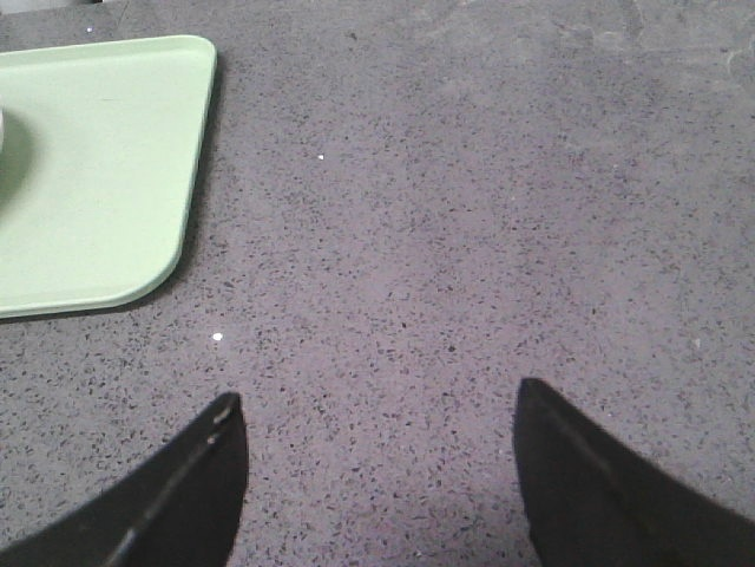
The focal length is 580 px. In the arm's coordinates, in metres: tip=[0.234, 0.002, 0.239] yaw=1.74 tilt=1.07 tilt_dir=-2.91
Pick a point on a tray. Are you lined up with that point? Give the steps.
Tray: pixel (103, 117)
Where the gripper would land if lowered straight down: below the picture
Offset right in the picture ≈ -0.213 m
Offset up in the picture ≈ 0.305 m
Picture right, in the arm's axes = (cos(yaw), sin(yaw)) = (cos(1.74), sin(1.74)) = (-0.168, 0.986)
Picture up, in the arm's axes = (-sin(yaw), cos(yaw)) = (-0.986, -0.168)
Move = offset right × picture right + offset up × picture up = -0.213 × (-0.168, 0.986) + 0.305 × (-0.986, -0.168) = (-0.265, -0.261) m
Goal = tip + move = (0.234, 0.002) + (-0.265, -0.261) = (-0.031, -0.259) m
Distance to move = √((-0.265)² + (-0.261)²) = 0.372 m
Lined up (within 0.02 m)? 0.372 ≥ 0.02, so no
